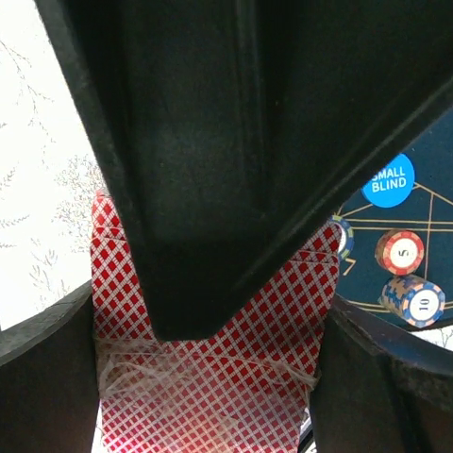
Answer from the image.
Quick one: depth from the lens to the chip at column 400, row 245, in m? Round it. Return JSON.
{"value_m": 0.36}

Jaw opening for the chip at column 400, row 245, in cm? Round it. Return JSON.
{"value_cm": 4}

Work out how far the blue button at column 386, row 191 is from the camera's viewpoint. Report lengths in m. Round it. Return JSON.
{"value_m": 0.36}

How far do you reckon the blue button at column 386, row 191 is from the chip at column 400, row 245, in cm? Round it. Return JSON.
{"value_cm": 5}

